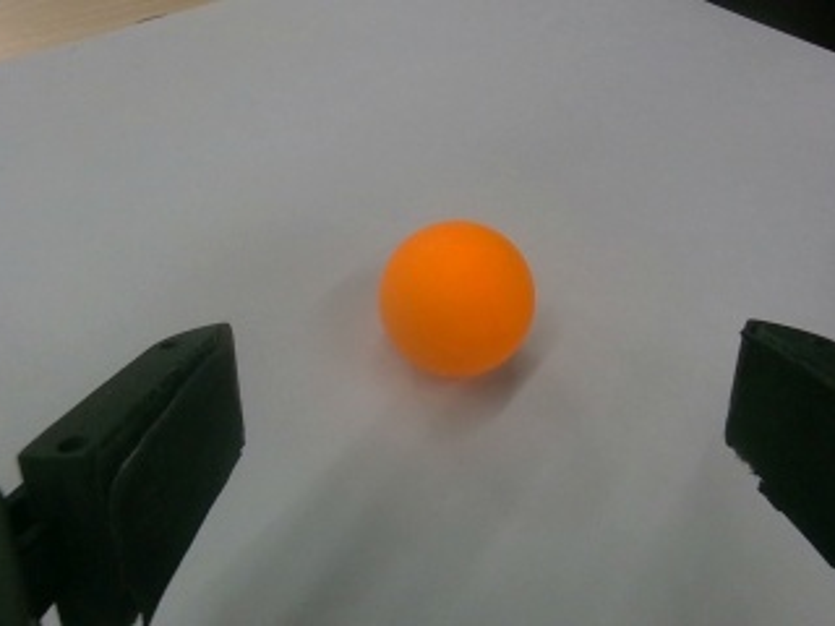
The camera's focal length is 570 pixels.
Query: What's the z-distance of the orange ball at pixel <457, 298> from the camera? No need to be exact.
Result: Somewhere near 13 centimetres.
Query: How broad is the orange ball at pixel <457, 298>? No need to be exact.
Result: Approximately 4 centimetres.
